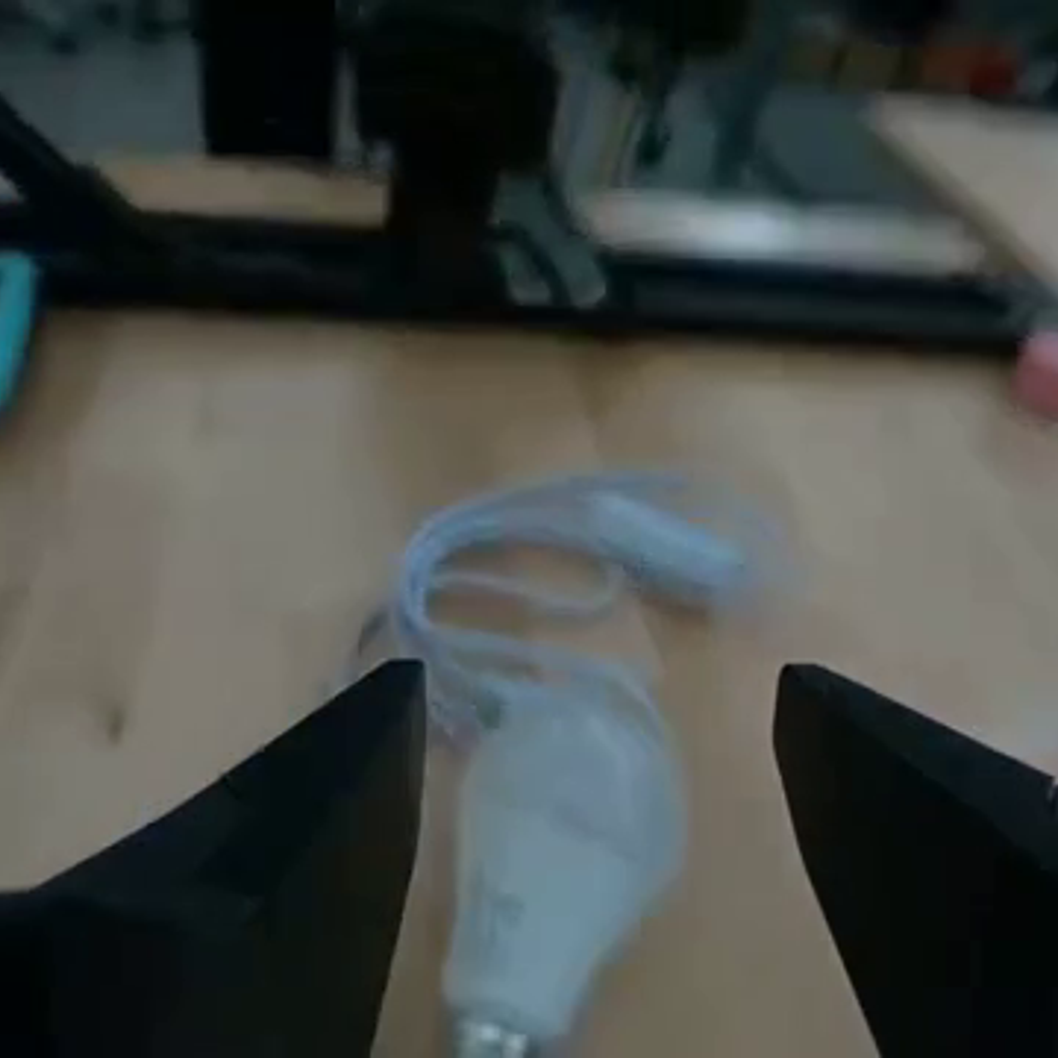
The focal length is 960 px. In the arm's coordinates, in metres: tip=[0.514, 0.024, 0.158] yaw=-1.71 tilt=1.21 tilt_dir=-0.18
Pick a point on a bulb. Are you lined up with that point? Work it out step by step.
Bulb: pixel (553, 839)
Spot straight below the gripper: below the picture
Gap right in the picture ≈ 0.022 m
Gap up in the picture ≈ 0.077 m
Picture right, in the arm's axes = (cos(yaw), sin(yaw)) = (cos(-1.71), sin(-1.71)) = (-0.139, -0.990)
Picture up, in the arm's axes = (-sin(yaw), cos(yaw)) = (0.990, -0.139)
Move = gap right · picture right + gap up · picture up = 0.022 · (-0.139, -0.990) + 0.077 · (0.990, -0.139) = (0.073, -0.032) m
Target = tip + move = (0.514, 0.024) + (0.073, -0.032) = (0.587, -0.008) m
Distance to move = √(0.073² + (-0.032)²) = 0.080 m
Lined up (within 0.02 m)? 0.080 ≥ 0.02, so no
